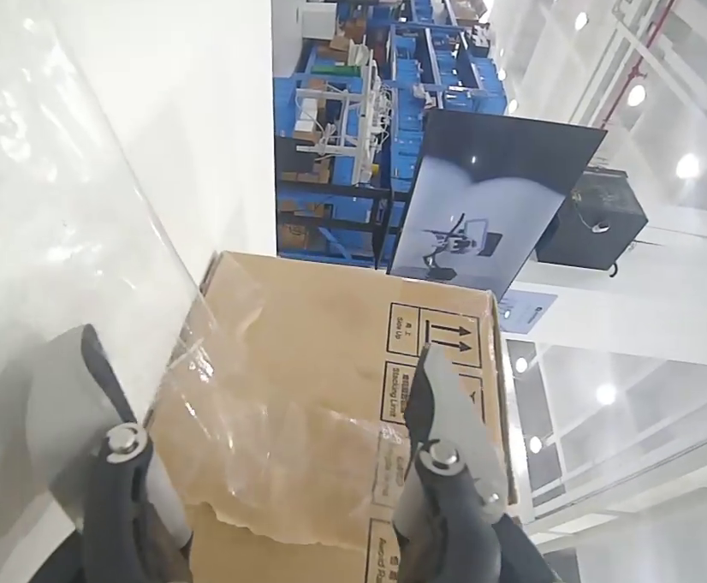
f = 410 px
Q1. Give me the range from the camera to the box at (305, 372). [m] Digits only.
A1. 0.19

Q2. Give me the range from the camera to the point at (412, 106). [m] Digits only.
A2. 3.99

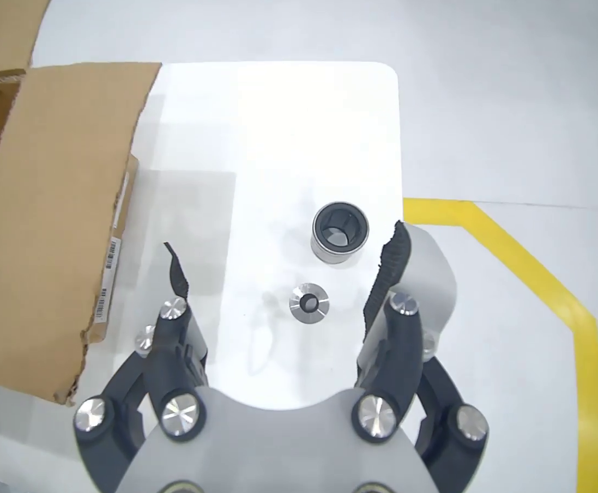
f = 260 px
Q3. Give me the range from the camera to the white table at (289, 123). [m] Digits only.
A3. 0.34

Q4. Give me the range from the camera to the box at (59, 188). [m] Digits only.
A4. 0.15

